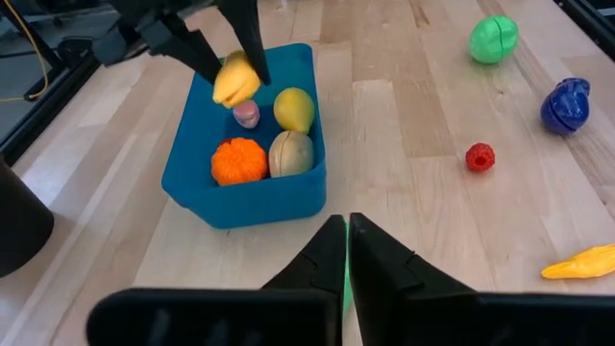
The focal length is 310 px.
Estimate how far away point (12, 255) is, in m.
0.277
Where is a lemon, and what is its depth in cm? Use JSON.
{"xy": [293, 105], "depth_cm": 31.2}
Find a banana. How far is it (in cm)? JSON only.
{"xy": [237, 81], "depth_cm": 25.2}
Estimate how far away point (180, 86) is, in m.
0.446
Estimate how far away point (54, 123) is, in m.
0.439
